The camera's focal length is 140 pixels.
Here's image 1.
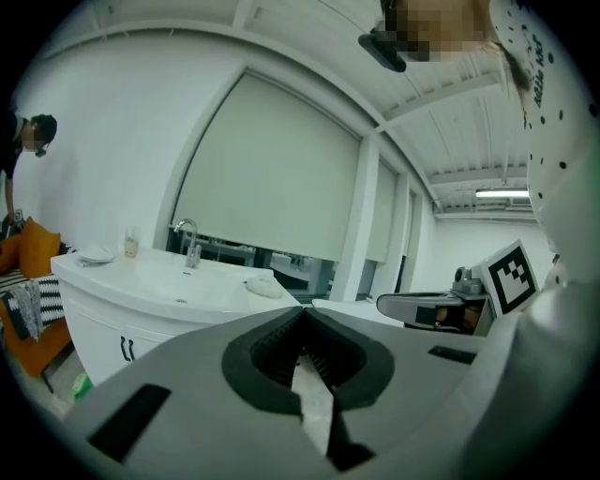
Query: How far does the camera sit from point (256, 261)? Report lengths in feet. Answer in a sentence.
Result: The camera sees point (256, 261) at a depth of 4.6 ft.
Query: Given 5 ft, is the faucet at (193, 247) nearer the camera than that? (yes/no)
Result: yes
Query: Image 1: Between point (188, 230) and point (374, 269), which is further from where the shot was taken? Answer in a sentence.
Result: Looking at point (374, 269) and point (188, 230), the one further back is point (374, 269).
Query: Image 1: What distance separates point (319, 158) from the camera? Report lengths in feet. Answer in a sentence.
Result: The range from the camera to point (319, 158) is 4.2 ft.
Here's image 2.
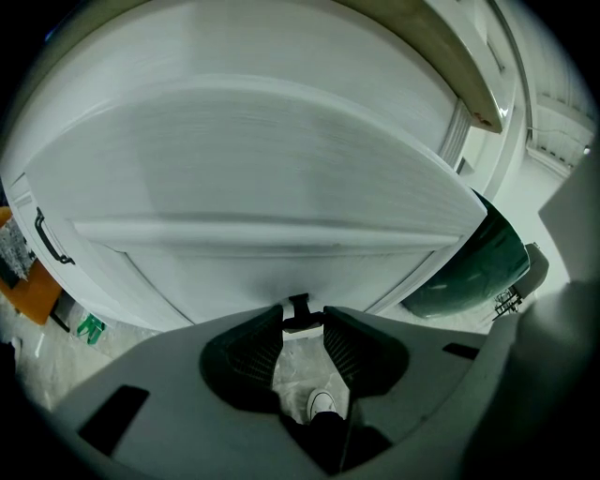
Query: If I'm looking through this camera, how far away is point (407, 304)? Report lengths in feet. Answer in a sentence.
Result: The depth of point (407, 304) is 2.4 ft.
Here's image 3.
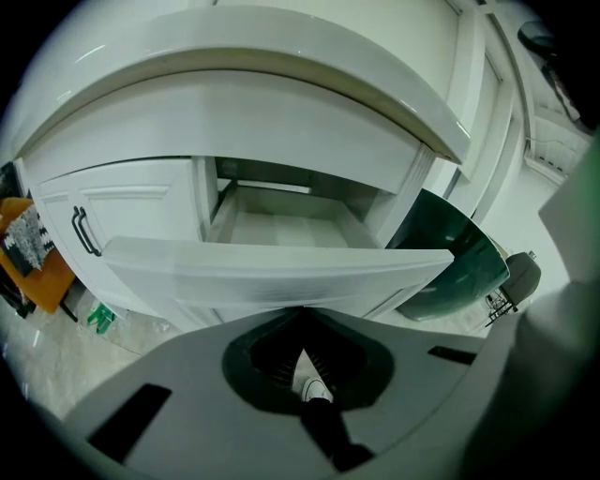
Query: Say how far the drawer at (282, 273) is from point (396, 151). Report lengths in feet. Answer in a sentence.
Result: The drawer at (282, 273) and point (396, 151) sit about 0.7 ft from each other.
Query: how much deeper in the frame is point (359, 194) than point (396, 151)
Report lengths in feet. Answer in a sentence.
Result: The additional distance from the camera to point (359, 194), beyond point (396, 151), is 0.4 ft.
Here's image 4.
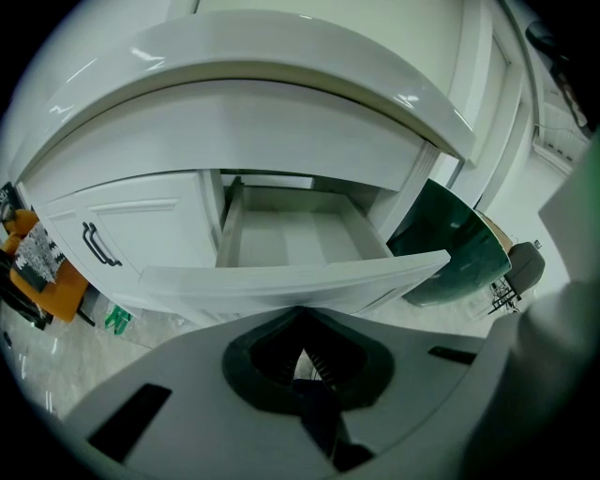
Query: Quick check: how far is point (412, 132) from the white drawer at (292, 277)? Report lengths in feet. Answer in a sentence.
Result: The vector from point (412, 132) to the white drawer at (292, 277) has a length of 0.7 ft.
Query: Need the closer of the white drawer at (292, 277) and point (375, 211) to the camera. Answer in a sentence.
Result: Comparing the white drawer at (292, 277) with point (375, 211), the nearer to the camera is the white drawer at (292, 277).
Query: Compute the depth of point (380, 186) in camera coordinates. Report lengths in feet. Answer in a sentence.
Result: The distance between the lens and point (380, 186) is 0.6 ft.
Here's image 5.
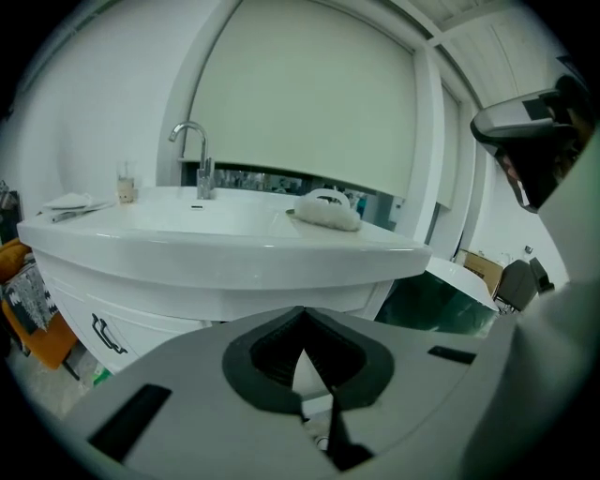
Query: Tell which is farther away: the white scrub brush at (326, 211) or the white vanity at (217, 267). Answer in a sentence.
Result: Depth comparison of the white scrub brush at (326, 211) and the white vanity at (217, 267): the farther is the white scrub brush.
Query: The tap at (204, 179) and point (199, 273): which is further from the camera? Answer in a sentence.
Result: Ranking the tap at (204, 179) and point (199, 273) by depth, the farther comes out as the tap at (204, 179).
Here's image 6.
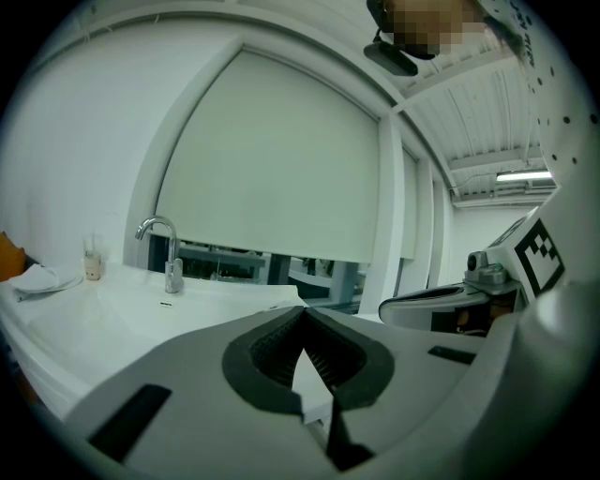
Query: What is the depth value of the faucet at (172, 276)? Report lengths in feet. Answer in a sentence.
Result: Relative to the camera, the faucet at (172, 276) sits at a depth of 1.2 ft.
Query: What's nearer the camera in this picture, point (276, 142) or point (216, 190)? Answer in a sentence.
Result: Depth-wise, of point (276, 142) and point (216, 190), the nearer is point (216, 190).
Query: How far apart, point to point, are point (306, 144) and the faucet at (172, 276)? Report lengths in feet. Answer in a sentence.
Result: The distance from point (306, 144) to the faucet at (172, 276) is 3.3 ft.
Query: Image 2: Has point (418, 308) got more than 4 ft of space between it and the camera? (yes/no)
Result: no
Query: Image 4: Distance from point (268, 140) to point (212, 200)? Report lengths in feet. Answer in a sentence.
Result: The direct distance between point (212, 200) and point (268, 140) works out to 0.3 ft.
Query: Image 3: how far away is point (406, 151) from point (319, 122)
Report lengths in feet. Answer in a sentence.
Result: Measured in 3D, the distance from point (319, 122) to point (406, 151) is 0.4 ft.
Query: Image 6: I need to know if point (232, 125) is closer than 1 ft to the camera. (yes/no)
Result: no
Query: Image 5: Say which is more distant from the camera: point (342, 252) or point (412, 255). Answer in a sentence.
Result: Between point (342, 252) and point (412, 255), the object deeper in the scene is point (412, 255).
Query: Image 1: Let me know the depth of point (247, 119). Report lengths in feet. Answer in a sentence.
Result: Looking through the camera, point (247, 119) is about 3.0 ft away.
